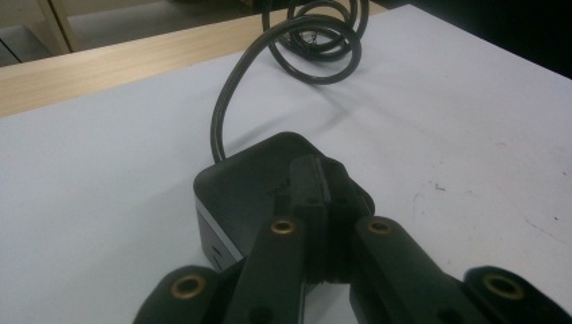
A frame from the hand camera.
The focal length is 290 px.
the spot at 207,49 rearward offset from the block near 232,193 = 21 centimetres.
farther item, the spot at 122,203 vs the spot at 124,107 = The spot at 124,107.
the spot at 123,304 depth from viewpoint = 13 centimetres.
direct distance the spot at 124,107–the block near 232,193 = 15 centimetres.
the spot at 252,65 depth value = 28 centimetres.
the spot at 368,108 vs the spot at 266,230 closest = The spot at 266,230.
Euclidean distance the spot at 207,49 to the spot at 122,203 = 22 centimetres.
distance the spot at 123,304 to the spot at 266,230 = 11 centimetres.
